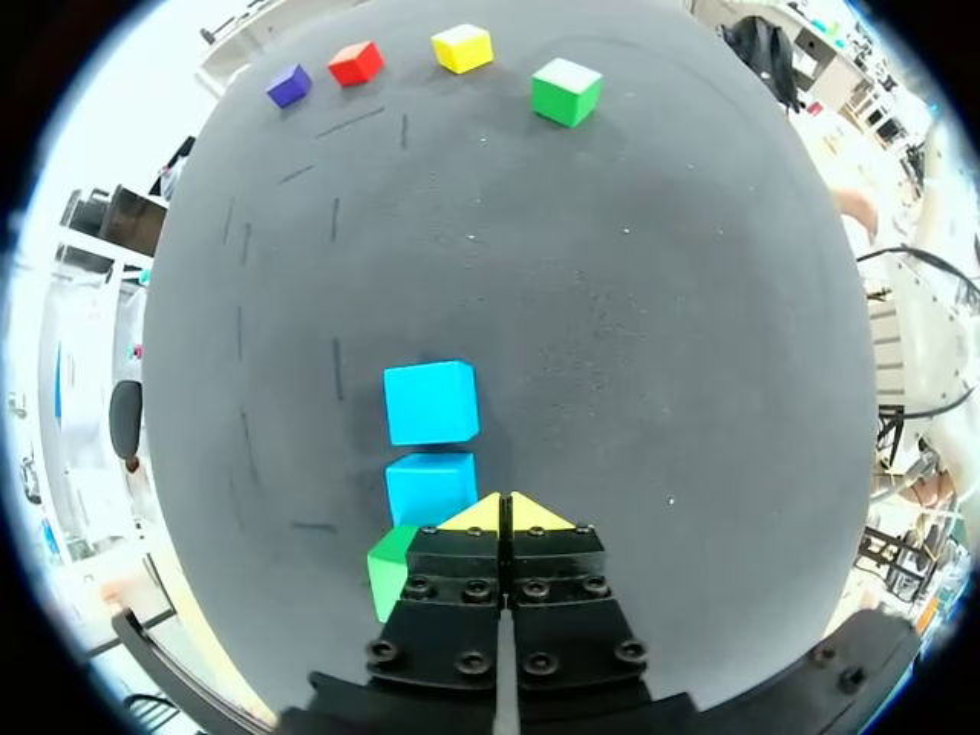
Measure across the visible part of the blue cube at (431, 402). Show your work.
True size: about 2.9 cm
Edge pixels: (427, 363), (435, 442)
Size in the image = sqrt((435 - 427)^2 + (442 - 363)^2) = 79 px
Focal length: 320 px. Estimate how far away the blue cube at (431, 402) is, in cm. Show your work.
Distance = focal length * true size / size in the image = 320 * 2.9 / 79 = 11.7 cm
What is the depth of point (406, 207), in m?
0.151
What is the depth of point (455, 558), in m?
0.073
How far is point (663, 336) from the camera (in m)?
0.138
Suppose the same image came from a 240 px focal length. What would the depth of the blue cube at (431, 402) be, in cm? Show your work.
Distance = focal length * true size / size in the image = 240 * 2.9 / 79 = 8.8 cm
